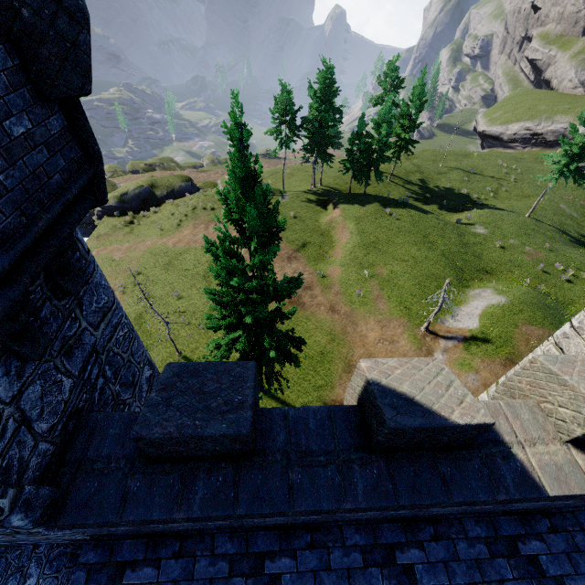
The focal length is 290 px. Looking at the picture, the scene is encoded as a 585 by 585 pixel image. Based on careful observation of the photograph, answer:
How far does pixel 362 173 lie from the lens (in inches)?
1315

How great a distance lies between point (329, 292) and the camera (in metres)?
24.5

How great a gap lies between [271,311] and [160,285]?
1706 centimetres

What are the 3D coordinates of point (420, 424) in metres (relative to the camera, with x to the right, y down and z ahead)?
(1.55, 1.59, 3.52)

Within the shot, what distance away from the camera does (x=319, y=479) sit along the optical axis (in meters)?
3.92

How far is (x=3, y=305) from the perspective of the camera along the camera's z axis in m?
2.67

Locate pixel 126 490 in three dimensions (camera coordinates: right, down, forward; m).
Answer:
(-2.11, 2.52, 3.73)

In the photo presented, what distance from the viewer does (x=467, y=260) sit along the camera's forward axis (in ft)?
89.2

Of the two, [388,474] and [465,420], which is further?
[388,474]

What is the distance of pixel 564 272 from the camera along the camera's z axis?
26.9 meters

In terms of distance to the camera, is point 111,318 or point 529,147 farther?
point 529,147

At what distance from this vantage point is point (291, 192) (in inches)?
1513

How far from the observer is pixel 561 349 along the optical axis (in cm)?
713

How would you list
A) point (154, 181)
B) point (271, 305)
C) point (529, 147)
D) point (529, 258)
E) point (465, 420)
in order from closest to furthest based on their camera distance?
point (465, 420) < point (271, 305) < point (529, 258) < point (154, 181) < point (529, 147)

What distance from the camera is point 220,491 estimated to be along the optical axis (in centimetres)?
377

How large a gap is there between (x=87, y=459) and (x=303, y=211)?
33204mm

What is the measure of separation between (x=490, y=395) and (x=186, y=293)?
73.2 ft

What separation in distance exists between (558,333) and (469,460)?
5.33m

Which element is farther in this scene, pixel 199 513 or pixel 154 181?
pixel 154 181

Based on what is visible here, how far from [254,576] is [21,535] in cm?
322

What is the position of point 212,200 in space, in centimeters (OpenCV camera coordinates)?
(-978, -1123, 3575)

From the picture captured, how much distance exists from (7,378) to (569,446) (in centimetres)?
747

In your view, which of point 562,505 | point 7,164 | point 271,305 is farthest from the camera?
point 271,305
